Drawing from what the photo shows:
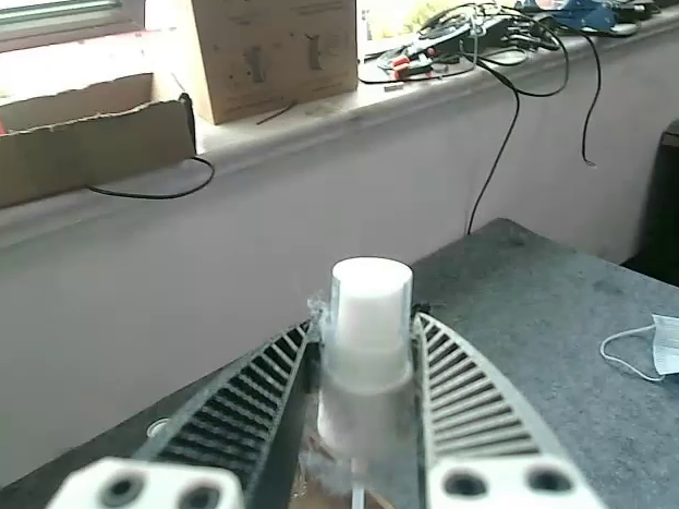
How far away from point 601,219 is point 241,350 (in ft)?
2.768

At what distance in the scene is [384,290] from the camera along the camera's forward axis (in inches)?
4.59

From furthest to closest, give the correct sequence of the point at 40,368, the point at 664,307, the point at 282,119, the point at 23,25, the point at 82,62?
1. the point at 82,62
2. the point at 23,25
3. the point at 664,307
4. the point at 282,119
5. the point at 40,368

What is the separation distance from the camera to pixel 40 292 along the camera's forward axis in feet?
1.419

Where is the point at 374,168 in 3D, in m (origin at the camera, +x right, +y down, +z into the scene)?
(0.044, -0.109, 0.620)

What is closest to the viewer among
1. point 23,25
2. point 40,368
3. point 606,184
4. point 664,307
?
point 40,368

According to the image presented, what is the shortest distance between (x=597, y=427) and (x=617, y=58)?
2.245 feet

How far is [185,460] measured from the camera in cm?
8.6

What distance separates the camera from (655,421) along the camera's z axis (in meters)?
0.463

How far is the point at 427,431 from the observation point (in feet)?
0.300

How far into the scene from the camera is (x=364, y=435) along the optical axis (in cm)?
12.4

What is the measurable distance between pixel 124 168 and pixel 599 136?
86.0cm

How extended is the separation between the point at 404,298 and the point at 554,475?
0.175 feet

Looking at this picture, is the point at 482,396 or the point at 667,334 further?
the point at 667,334

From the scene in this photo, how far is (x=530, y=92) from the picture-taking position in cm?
72.8

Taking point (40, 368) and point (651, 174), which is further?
point (651, 174)

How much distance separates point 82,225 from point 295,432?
39.3 centimetres

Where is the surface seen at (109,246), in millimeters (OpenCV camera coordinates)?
(-211, -7, 454)

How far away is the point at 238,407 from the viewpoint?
9.9 centimetres

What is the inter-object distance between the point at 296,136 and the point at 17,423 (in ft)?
1.251

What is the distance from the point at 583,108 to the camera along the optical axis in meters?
0.851

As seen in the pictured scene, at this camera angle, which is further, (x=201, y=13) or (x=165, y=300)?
(x=165, y=300)

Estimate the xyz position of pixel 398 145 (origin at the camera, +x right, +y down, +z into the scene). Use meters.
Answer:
(0.075, -0.140, 0.629)
